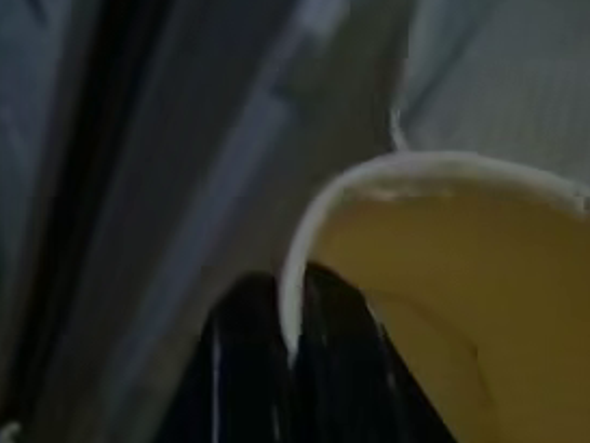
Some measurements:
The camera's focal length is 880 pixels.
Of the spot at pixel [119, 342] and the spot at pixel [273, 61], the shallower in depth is the spot at pixel [273, 61].
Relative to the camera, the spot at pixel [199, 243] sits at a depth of 12.1 in.
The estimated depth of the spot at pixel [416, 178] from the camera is 4.7 in.
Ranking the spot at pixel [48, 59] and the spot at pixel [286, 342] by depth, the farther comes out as the spot at pixel [48, 59].
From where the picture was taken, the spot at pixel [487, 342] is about 5.6 in away.
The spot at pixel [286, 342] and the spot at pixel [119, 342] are 13.5 in apart.
